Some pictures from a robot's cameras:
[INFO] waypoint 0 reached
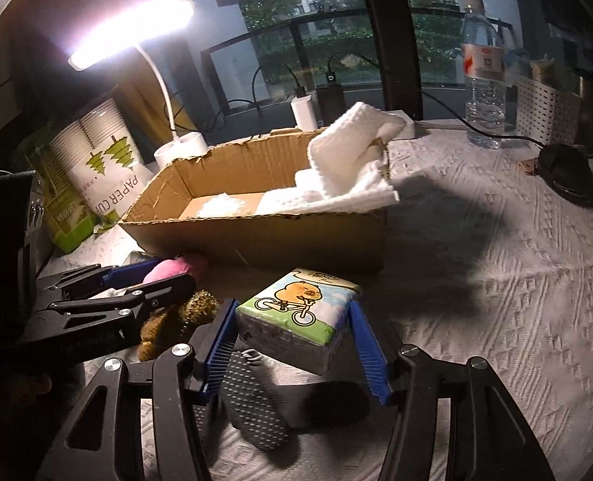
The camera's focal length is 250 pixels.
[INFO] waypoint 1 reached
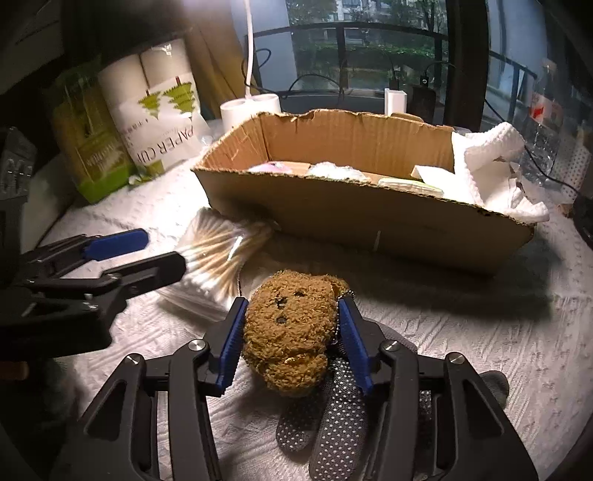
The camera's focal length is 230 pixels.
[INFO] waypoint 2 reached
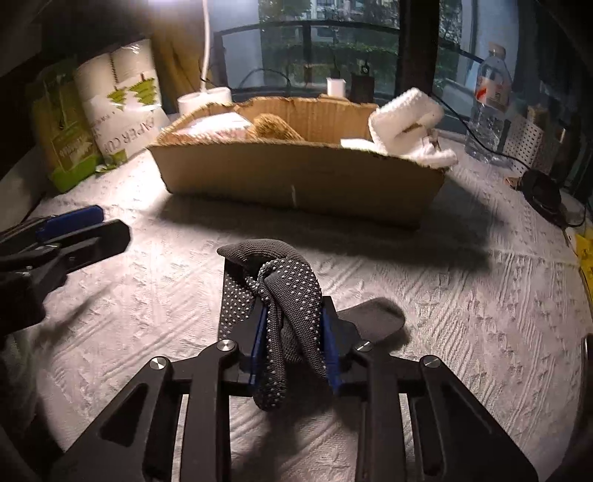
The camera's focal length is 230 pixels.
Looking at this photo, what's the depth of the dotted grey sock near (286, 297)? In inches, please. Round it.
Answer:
Approximately 4 inches.
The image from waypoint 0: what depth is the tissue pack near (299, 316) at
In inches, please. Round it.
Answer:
Approximately 4 inches.
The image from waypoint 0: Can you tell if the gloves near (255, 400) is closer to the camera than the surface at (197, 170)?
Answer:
Yes.
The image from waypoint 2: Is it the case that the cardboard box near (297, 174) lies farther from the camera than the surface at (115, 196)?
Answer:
No.
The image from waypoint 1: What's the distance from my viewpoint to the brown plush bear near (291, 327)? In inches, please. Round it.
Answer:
Approximately 4 inches.
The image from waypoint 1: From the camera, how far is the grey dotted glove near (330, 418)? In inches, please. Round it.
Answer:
Approximately 3 inches.
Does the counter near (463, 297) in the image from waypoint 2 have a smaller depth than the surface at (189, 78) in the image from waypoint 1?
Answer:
Yes.
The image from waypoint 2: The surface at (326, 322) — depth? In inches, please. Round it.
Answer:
Approximately 4 inches.
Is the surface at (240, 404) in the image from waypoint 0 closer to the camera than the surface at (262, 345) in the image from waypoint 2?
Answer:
No.
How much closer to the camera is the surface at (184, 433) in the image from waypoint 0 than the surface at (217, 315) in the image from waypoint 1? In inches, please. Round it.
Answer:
4 inches.
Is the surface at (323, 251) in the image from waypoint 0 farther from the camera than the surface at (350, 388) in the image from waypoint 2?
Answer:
Yes.
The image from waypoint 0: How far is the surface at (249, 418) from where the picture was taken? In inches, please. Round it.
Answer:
Approximately 4 inches.
